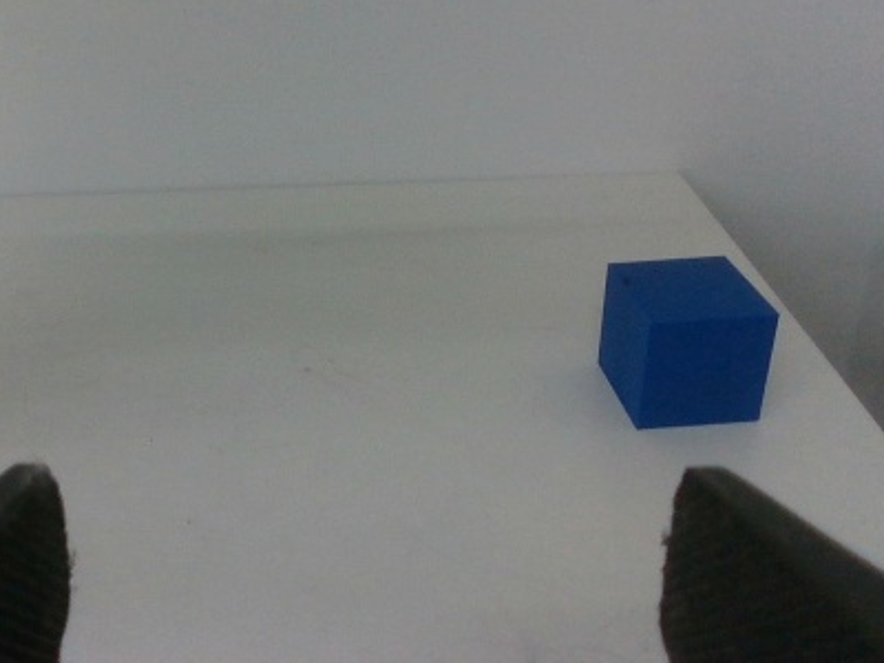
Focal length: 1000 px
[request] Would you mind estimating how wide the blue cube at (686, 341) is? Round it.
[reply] Something like 7cm.
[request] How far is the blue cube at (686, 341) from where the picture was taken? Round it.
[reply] About 38cm.
